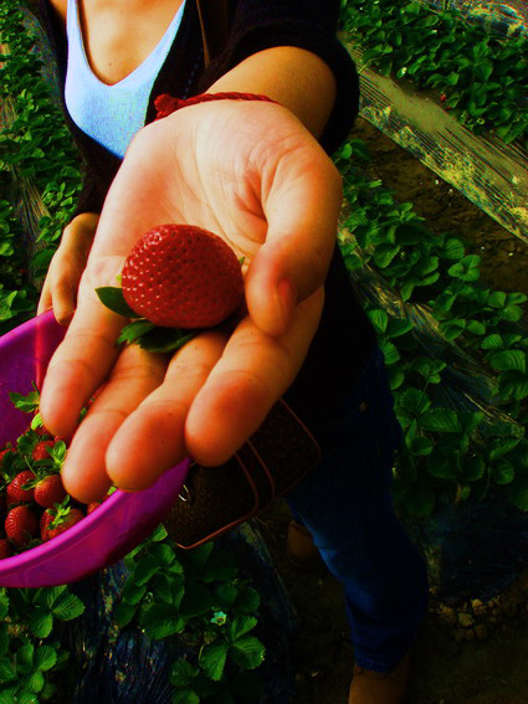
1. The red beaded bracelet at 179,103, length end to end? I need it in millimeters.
54
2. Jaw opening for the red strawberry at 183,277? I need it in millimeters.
40
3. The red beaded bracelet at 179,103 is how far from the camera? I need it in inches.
16.7
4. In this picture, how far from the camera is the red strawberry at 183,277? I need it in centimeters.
37.1
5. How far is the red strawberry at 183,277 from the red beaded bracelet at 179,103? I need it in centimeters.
9.6
